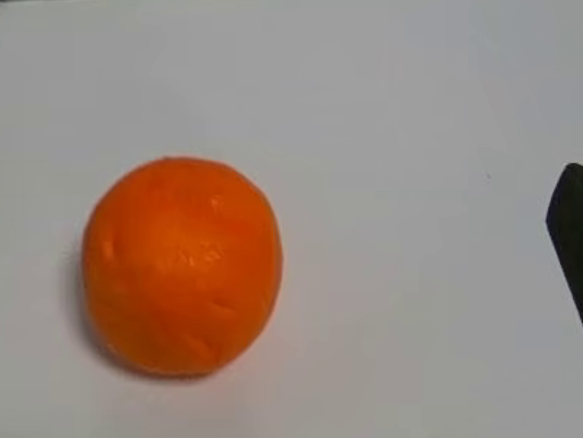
**Which is nearer in depth, the spot at pixel (x=274, y=184) or the spot at pixel (x=537, y=21)?**
The spot at pixel (x=274, y=184)

**Find the depth of the spot at pixel (x=390, y=269).**
40.5 centimeters

**Can you tell me whether the spot at pixel (x=255, y=70) or the spot at pixel (x=378, y=360) is closer to the camera?**
The spot at pixel (x=378, y=360)

**Please tell me the depth of the spot at pixel (x=60, y=182) as seen from the camera.**
41.9 centimeters

**Give the depth of the spot at pixel (x=28, y=323) relative to the camera.**
37.4 centimeters

